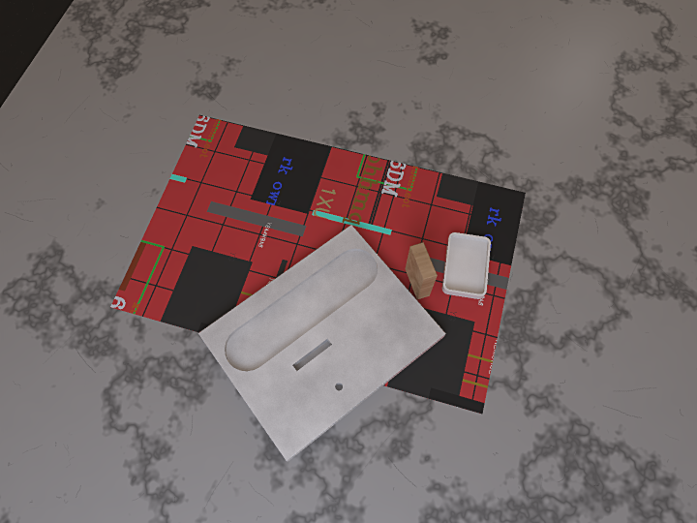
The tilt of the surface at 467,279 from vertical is 90 degrees.
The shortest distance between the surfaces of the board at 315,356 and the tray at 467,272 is 3 cm.
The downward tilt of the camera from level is 68 degrees.
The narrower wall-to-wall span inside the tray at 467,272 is 4 cm.
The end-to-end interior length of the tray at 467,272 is 6 cm.
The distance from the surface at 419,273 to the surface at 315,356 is 13 cm.
